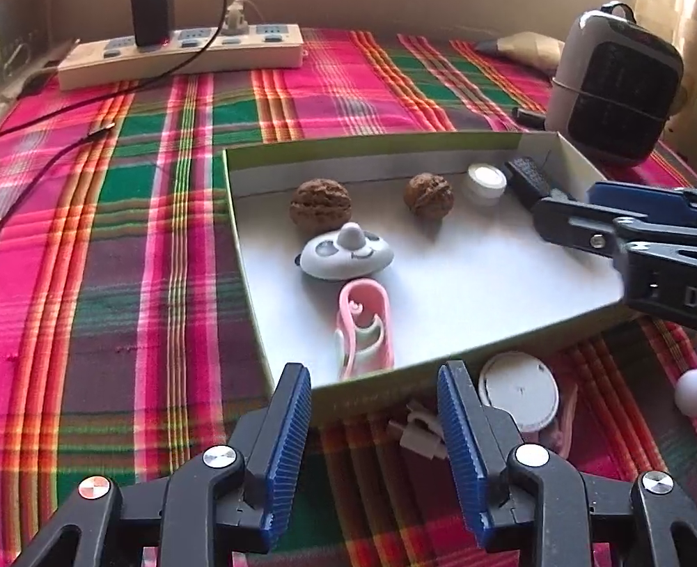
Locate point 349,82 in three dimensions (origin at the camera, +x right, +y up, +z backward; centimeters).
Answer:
(-0.1, 18.7, -37.1)

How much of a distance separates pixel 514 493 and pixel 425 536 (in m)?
0.09

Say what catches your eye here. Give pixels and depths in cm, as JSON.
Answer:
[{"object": "white disc", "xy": [519, 391], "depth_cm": 15.0}]

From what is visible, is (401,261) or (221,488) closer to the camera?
(221,488)

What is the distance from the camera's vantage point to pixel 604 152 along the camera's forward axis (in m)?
0.32

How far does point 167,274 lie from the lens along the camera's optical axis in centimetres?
20.7

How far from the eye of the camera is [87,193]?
0.773 ft

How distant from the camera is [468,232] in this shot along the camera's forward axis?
0.25m

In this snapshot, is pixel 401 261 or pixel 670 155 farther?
pixel 670 155

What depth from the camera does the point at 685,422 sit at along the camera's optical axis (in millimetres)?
176

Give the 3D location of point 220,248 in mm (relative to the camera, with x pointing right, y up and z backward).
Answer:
(-68, 18, -221)

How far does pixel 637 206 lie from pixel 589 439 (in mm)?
113

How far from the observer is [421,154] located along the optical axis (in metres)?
0.26

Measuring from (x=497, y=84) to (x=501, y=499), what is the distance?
0.47 metres

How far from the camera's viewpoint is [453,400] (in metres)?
0.10

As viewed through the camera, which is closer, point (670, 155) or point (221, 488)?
point (221, 488)

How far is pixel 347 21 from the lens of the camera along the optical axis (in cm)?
52.2

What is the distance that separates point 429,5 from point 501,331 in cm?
52.6
